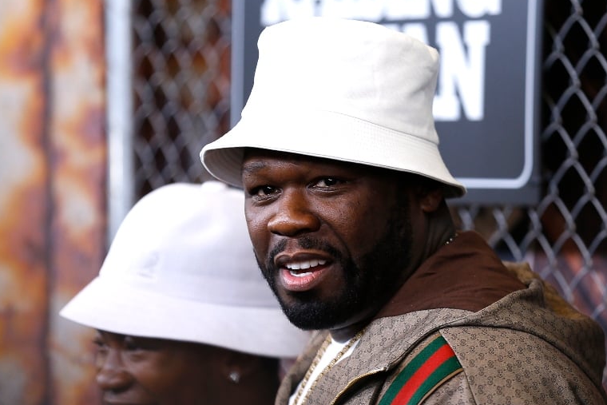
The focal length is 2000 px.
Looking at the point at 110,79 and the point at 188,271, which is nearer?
the point at 188,271

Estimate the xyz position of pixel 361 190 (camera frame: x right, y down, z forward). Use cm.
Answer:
(11, -2, 366)

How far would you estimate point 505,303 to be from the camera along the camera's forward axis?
11.4 feet

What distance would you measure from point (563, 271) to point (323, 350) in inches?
61.0

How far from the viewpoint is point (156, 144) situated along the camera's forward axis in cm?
680

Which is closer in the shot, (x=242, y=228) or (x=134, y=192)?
(x=242, y=228)

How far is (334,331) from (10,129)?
10.5 ft

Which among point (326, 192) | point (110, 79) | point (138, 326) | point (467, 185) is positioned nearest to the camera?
point (326, 192)

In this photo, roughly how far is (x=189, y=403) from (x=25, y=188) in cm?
243

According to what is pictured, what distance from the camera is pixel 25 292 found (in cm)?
696

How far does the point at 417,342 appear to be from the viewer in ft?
11.0

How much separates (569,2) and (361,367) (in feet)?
7.77

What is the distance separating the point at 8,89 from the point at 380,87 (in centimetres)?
353

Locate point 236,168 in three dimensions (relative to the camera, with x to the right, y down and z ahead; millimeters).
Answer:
(-146, -73, 4343)

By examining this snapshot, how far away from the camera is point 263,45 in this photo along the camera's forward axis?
12.8 ft

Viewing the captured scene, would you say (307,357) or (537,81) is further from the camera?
(537,81)

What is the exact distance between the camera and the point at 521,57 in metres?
5.40

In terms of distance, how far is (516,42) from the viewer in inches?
213

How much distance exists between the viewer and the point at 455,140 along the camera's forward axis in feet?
18.1

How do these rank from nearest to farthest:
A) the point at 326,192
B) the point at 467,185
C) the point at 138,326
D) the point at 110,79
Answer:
the point at 326,192
the point at 138,326
the point at 467,185
the point at 110,79

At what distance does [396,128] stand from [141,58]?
3.24 metres

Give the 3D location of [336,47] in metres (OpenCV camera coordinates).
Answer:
(0.06, -0.28, 3.65)

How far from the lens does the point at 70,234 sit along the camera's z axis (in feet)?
22.3
